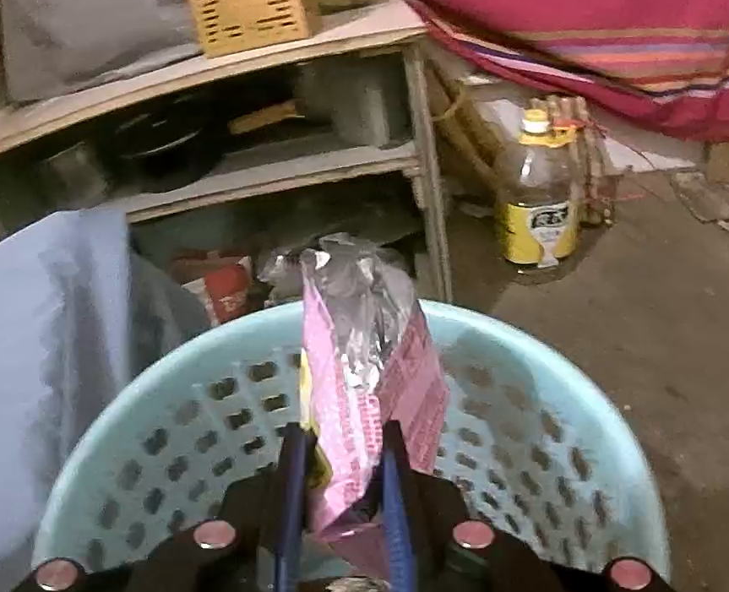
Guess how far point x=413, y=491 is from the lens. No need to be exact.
89 mm.
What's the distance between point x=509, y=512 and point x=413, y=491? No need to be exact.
220 mm.
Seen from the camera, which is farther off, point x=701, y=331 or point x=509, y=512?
Point x=701, y=331.
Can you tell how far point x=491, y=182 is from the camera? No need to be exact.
979 mm.
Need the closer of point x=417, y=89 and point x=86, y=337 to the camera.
Point x=86, y=337.
